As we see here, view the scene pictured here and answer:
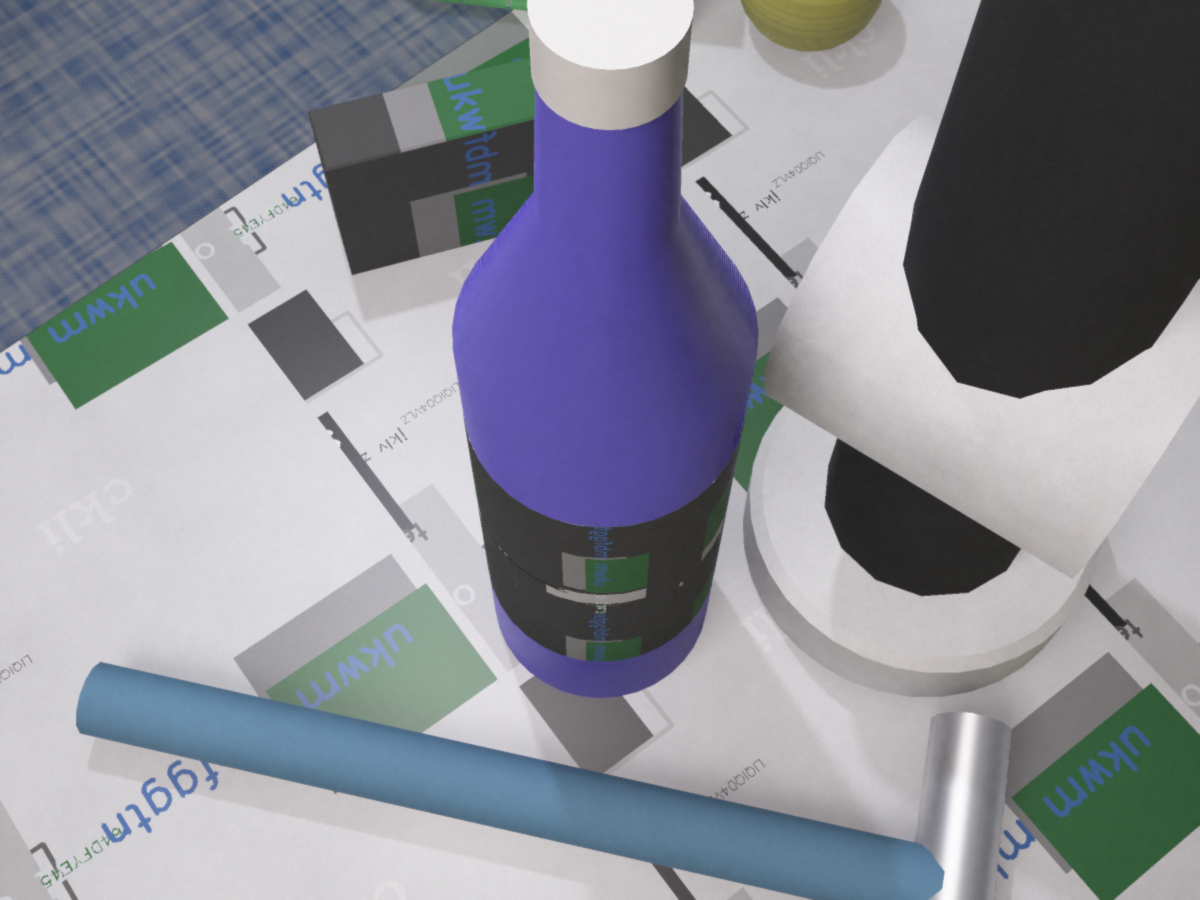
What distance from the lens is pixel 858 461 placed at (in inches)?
18.59

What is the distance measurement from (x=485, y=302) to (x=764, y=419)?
0.239 meters

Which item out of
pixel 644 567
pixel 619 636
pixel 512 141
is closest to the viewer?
pixel 644 567

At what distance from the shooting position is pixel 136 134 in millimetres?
634

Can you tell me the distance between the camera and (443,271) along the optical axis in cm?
60.7

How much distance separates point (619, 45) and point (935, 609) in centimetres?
28.8

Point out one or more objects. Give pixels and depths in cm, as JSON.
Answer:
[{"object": "box", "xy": [429, 164], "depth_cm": 55.8}]

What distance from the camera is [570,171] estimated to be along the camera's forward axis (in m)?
0.301

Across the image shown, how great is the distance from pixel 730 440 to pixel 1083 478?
0.089 meters

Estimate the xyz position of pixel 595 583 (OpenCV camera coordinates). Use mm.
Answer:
(-1, 38, 432)

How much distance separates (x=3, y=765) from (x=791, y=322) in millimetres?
310

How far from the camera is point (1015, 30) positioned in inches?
11.83

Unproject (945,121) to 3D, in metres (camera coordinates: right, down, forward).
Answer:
(0.080, -0.076, 0.355)

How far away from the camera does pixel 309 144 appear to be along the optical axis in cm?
63.2

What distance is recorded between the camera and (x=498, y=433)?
37.0cm

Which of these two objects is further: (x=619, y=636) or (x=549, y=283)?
(x=619, y=636)

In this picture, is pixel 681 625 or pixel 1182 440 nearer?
pixel 681 625

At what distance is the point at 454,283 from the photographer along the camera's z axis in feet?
1.982
